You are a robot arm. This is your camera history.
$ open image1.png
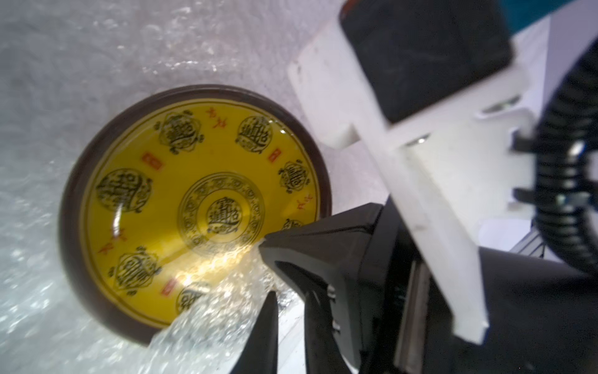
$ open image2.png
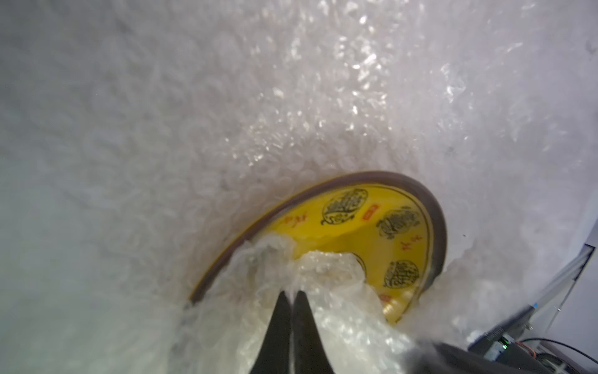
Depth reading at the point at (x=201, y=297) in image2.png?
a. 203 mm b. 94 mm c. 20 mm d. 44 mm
b
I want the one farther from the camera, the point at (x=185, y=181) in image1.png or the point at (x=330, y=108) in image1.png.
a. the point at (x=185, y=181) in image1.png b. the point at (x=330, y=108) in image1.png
a
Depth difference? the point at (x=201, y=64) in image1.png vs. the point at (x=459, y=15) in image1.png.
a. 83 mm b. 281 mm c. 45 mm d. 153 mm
a
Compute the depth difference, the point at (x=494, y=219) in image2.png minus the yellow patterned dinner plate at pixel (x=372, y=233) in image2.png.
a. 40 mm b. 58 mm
b
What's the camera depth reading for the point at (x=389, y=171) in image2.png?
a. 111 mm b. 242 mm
a
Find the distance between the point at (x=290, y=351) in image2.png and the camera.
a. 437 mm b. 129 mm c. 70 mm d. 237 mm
c
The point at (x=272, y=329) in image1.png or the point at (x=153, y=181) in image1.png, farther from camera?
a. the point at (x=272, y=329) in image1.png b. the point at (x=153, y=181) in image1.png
b
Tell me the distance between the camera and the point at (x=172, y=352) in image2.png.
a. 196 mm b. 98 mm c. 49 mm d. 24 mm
b
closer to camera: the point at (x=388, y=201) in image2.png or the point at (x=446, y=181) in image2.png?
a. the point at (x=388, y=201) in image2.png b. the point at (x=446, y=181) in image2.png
a
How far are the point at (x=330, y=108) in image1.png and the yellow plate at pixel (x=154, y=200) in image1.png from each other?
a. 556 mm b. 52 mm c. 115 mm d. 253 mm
c
